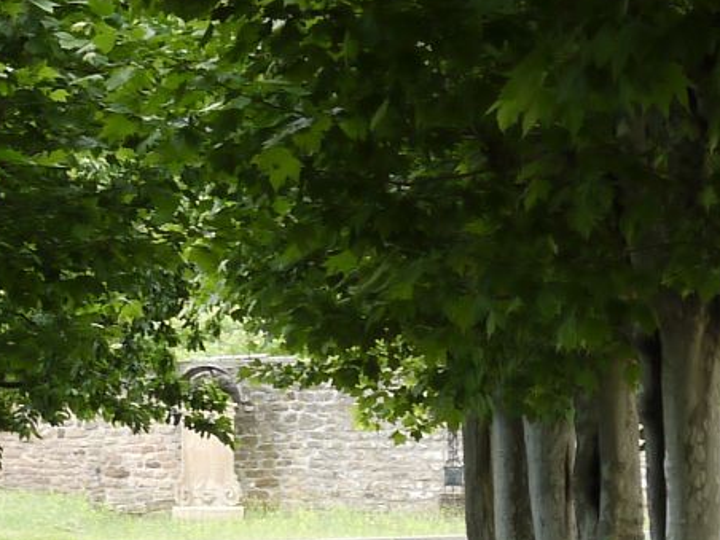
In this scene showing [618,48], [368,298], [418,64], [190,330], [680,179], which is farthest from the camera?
[190,330]

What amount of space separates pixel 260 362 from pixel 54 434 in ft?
55.7

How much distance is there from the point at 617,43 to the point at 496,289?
3.33 metres

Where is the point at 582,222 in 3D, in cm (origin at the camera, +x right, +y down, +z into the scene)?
(99, -21, 937)

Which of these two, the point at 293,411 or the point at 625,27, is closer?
the point at 625,27

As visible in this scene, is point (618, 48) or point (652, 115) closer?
point (618, 48)

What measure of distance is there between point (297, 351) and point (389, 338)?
2.73ft

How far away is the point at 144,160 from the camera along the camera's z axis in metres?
15.1

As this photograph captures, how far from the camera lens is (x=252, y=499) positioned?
46817 mm

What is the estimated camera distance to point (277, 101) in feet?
38.4

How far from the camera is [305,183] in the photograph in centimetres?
1078

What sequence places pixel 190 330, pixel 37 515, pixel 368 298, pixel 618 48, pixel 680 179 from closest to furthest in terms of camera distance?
1. pixel 618 48
2. pixel 680 179
3. pixel 368 298
4. pixel 190 330
5. pixel 37 515

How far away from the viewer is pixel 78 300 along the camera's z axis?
57.6 ft

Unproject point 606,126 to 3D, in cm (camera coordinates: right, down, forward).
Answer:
(114, -66, 976)

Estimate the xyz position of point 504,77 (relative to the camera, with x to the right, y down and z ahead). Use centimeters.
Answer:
(65, -86, 948)

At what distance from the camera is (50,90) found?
15.2 metres

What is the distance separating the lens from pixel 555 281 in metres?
10.7

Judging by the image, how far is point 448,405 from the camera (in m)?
22.7

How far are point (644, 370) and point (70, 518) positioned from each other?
1286 inches

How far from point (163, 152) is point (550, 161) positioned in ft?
9.20

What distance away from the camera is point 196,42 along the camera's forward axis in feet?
45.1

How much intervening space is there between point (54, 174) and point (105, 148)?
107 centimetres

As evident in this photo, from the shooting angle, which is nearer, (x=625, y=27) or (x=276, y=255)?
(x=625, y=27)
